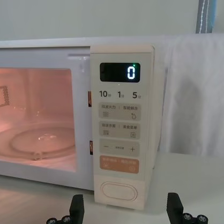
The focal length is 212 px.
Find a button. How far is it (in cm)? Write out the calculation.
Position in the image: (118, 191)
Edge pixels: (101, 188), (136, 193)
Size in the image = sqrt((136 - 101)^2 + (193 - 188)^2) = 35 px
Real size ≈ 5.6 cm
Distance from the camera = focal length * real size / size in the image = 212 * 5.6 / 35 = 33.9 cm
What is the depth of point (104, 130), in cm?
30.4
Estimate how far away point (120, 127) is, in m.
0.296
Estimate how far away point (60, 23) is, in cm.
82.8
